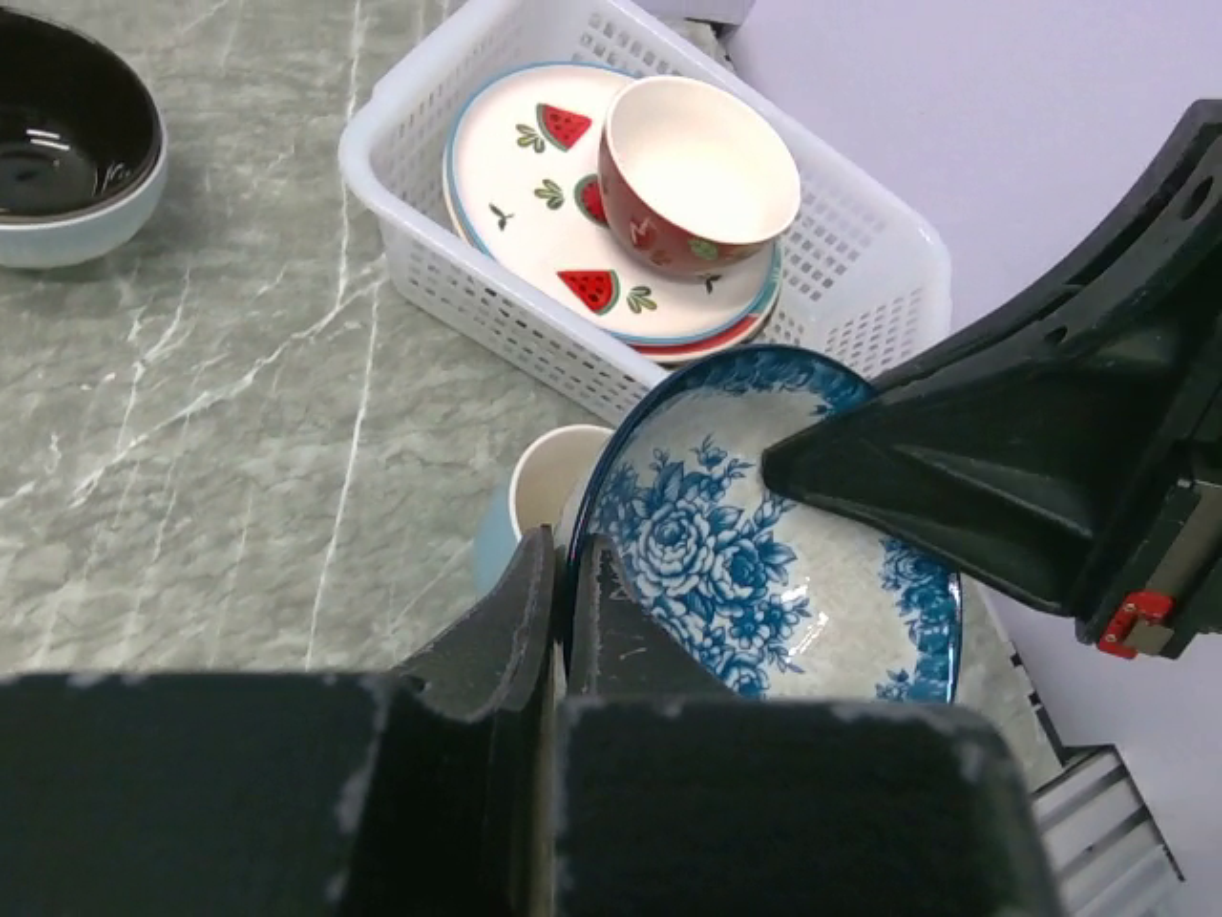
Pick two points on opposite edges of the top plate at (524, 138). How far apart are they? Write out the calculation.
Physical size: about 19.7 cm
Edges: (485, 86), (703, 339)
Size in the image = sqrt((703 - 485)^2 + (339 - 86)^2) = 334 px
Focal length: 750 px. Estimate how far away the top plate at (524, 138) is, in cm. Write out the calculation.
Depth = focal length * physical size / size in the image = 750 * 19.7 / 334 = 44.2 cm
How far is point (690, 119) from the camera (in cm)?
42.8
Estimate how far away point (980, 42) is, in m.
0.54
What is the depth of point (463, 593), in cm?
38.8
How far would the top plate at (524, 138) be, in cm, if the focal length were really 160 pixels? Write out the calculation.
Depth = focal length * physical size / size in the image = 160 * 19.7 / 334 = 9.4 cm
